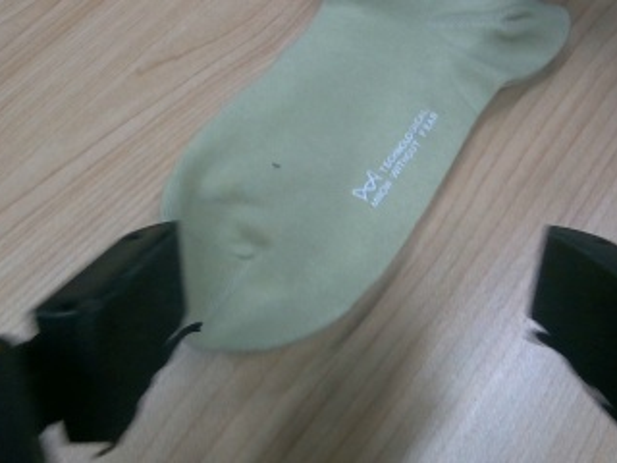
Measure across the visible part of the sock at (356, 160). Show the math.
Physical span ≈ 8.1 cm
Edge pixels: (257, 81), (421, 211)
Span in the image = √((421 - 257)² + (211 - 81)²) = 209 px
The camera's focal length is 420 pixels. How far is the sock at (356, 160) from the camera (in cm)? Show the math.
Distance from the camera = focal length · physical span / span in the image = 420 · 8.1 / 209 = 16.3 cm
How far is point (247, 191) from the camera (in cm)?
14.7
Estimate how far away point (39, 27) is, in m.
0.175
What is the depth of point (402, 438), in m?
0.129
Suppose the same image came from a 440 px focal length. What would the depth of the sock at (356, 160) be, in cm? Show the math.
Distance from the camera = focal length · physical span / span in the image = 440 · 8.1 / 209 = 17.1 cm
